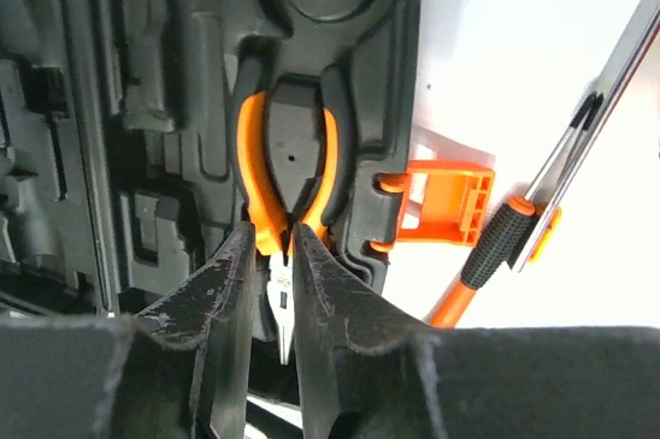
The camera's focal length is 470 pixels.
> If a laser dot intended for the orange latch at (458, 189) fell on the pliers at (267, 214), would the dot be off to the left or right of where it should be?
left
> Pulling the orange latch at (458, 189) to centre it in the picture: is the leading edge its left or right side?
left
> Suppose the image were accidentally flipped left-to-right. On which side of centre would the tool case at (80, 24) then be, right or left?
right
